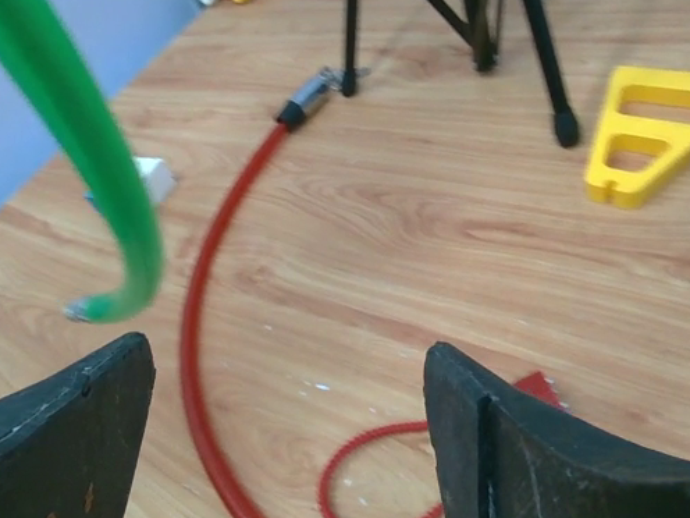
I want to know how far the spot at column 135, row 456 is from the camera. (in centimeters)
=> 13.3 centimeters
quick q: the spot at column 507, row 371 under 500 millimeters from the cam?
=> yes
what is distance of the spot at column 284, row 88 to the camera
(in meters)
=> 0.638 meters
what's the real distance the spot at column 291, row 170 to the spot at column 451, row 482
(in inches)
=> 17.3 inches
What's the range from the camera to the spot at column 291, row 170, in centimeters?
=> 53.8 centimeters
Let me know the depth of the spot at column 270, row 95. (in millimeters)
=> 640 millimeters
